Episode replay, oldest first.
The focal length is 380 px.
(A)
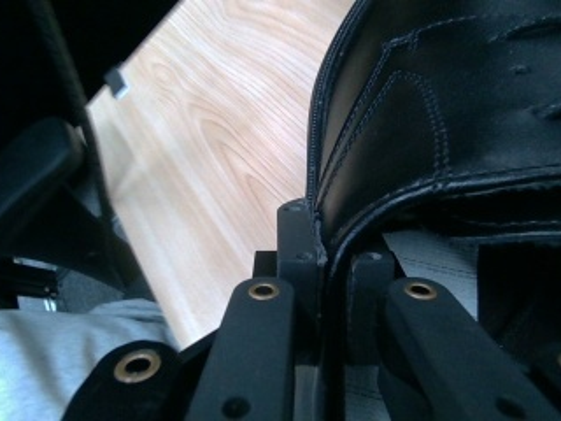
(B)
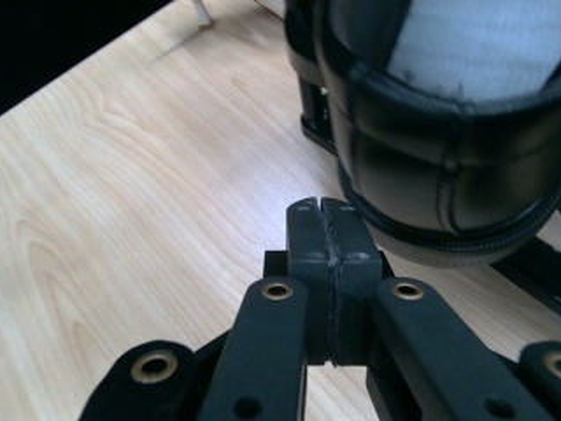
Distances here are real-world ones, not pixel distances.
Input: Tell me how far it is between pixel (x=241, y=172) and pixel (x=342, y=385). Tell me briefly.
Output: 6.7 inches or so.
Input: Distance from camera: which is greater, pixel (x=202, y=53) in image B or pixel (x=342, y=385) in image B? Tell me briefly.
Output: Farther: pixel (x=202, y=53) in image B
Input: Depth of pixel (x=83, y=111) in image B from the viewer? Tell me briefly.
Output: That's 14.9 inches.
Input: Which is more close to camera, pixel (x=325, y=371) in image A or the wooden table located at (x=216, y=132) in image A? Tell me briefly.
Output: Pixel (x=325, y=371) in image A is closest.
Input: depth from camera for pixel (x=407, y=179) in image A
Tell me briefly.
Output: It's 3.3 inches away.
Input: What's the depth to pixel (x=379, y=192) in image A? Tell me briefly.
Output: About 3.4 inches from the camera.
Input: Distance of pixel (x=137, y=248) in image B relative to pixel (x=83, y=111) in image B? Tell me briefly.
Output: About 7.0 inches, straight-line.
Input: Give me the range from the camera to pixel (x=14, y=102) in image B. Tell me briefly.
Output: I'd say 17.1 inches.
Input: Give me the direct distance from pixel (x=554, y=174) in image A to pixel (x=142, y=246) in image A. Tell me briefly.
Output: roughly 13.0 inches
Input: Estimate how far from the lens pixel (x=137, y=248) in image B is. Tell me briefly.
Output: Its depth is about 11.4 inches.
